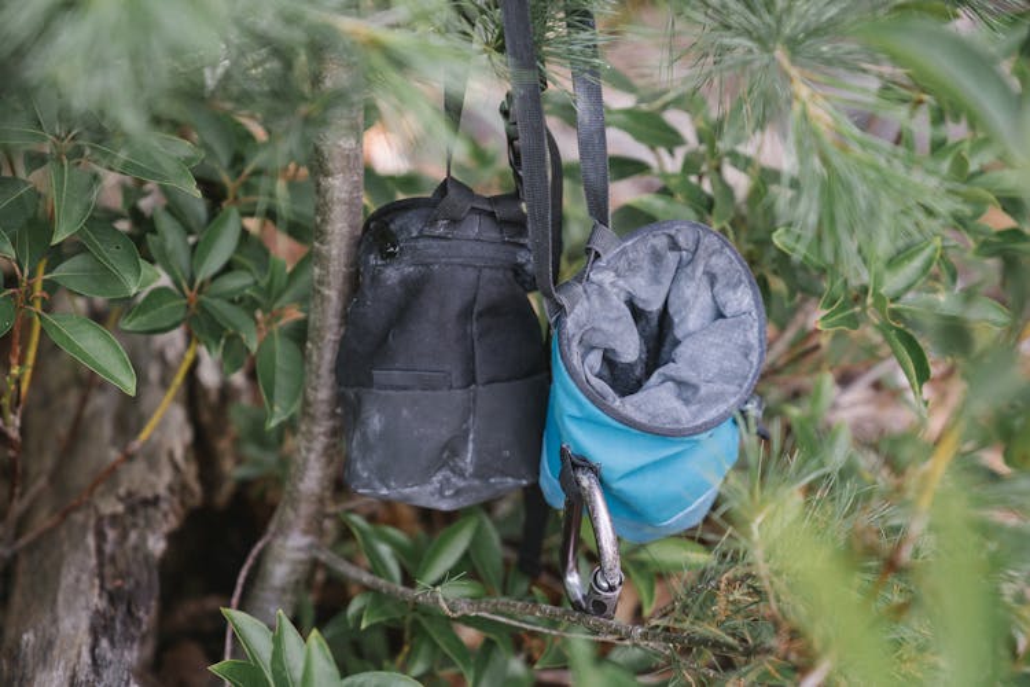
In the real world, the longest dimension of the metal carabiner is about 0.089 m.
